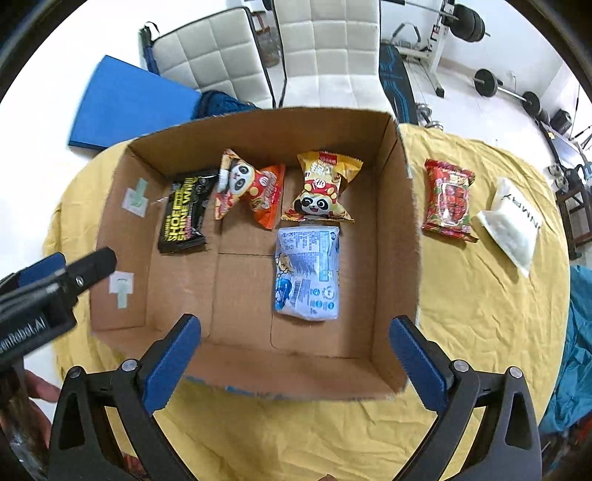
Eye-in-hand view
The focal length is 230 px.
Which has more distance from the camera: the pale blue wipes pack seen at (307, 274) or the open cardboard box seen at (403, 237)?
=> the pale blue wipes pack
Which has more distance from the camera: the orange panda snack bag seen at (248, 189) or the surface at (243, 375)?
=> the orange panda snack bag seen at (248, 189)
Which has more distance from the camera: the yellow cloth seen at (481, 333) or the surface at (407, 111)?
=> the surface at (407, 111)
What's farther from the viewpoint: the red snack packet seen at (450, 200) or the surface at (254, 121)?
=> the red snack packet seen at (450, 200)
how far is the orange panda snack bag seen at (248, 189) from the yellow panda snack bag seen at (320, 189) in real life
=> 7.6 centimeters
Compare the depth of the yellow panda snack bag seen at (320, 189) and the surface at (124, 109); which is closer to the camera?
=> the yellow panda snack bag seen at (320, 189)
